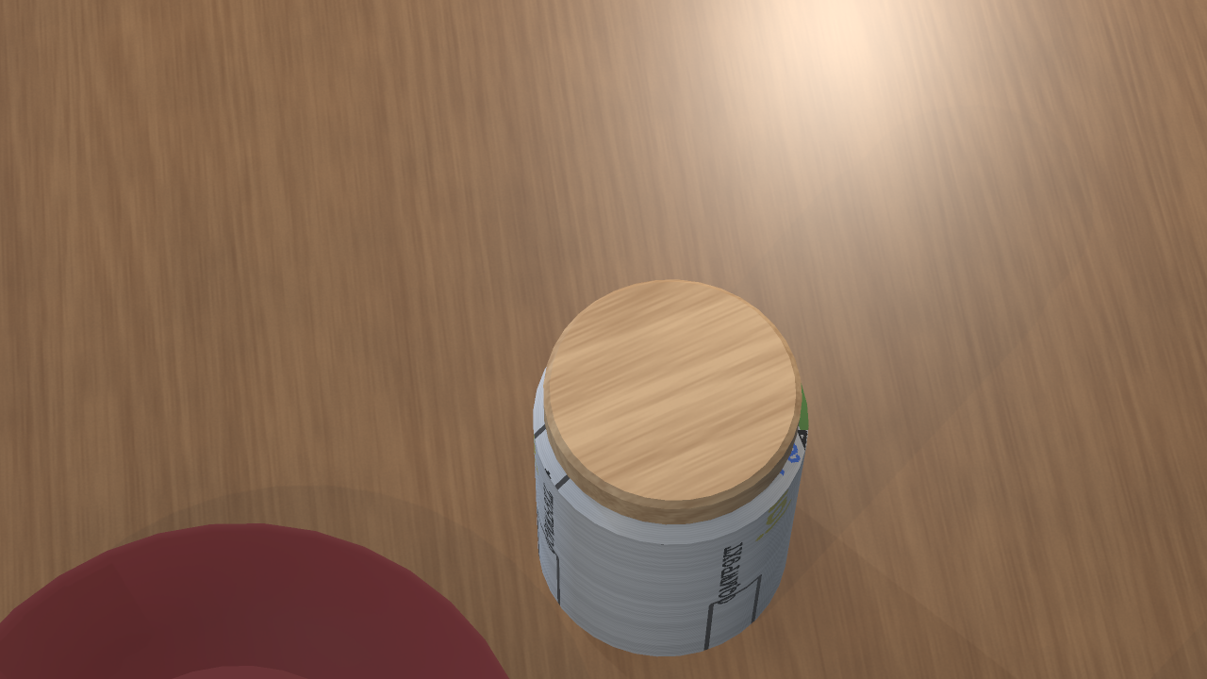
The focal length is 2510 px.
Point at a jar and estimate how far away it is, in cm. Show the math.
Position in the image: (668, 466)
Edges: (534, 471), (802, 464)
Size in the image = sqrt((802 - 534)^2 + (471 - 464)^2) = 268 px
True size: about 8.3 cm
Depth = focal length * true size / size in the image = 2510 * 8.3 / 268 = 77.7 cm
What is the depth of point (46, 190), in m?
0.939
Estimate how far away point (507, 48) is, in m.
0.971
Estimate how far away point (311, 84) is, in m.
0.963
